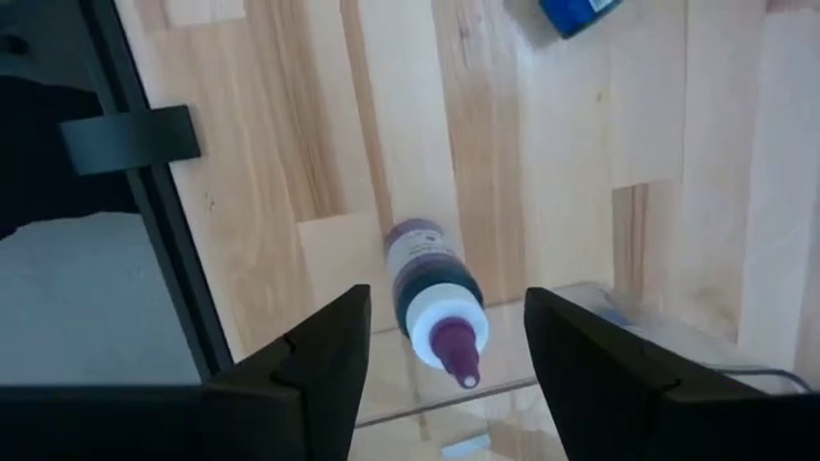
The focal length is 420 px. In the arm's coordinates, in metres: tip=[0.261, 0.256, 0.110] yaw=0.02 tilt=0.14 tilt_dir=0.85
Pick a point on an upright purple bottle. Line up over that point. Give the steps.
Upright purple bottle: pixel (433, 307)
Spot straight below the gripper: (408, 208)
Gap right in the image ≈ 0.000 m
Gap up in the image ≈ -0.015 m
Image right, in the arm's axes = (cos(yaw), sin(yaw)) = (cos(0.02), sin(0.02)) = (1.000, 0.020)
Image up, in the arm's axes = (-sin(yaw), cos(yaw)) = (-0.020, 1.000)
Move = gap right * image right + gap up * image up = 0.000 * (1.000, 0.020) + (-0.015) * (-0.020, 1.000) = (0.000, -0.015) m
Goal = tip + move = (0.261, 0.256) + (0.000, -0.015) = (0.261, 0.241) m
Distance to move = sqrt(0.000^2 + (-0.015)^2) = 0.015 m
Already lined up (within 0.02 m)? 0.015 < 0.02, so yes
